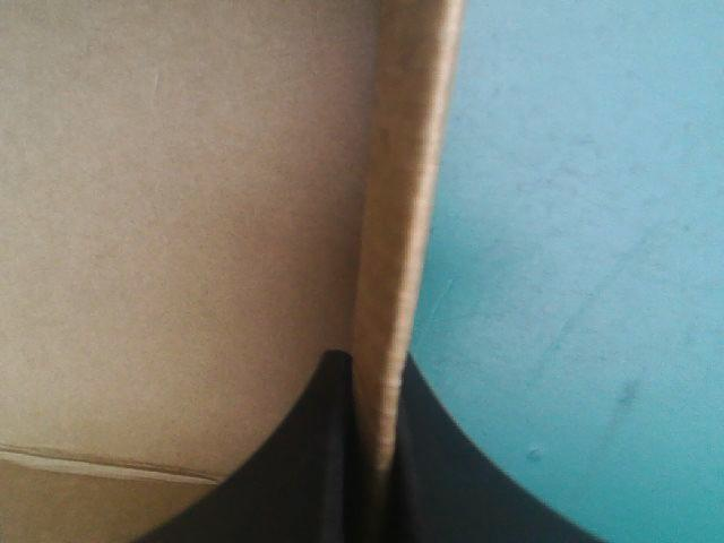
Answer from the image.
When you look at this photo, can you tell me which of the two, the spot at pixel (35, 112) or the spot at pixel (294, 503), is positioned farther away from the camera that took it?
The spot at pixel (35, 112).
Give me the depth of the spot at pixel (139, 164).
7 inches.
How much is the distance from the spot at pixel (465, 459) to the spot at pixel (139, 164)?
5 inches.
Which has the larger distance to the camera, the spot at pixel (465, 459) or the spot at pixel (720, 203)?
The spot at pixel (720, 203).
Need depth of the spot at pixel (108, 332) from the camera.
7 inches.
What distance is the spot at pixel (593, 197) from the camera at?
7 inches.
